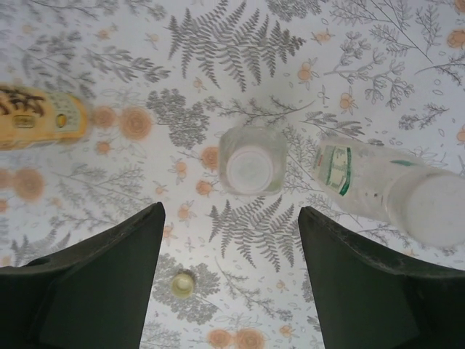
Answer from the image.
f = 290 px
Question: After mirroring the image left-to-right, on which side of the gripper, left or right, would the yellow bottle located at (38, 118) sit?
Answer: right

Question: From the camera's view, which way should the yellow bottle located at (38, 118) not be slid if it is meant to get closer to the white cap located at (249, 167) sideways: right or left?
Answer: left

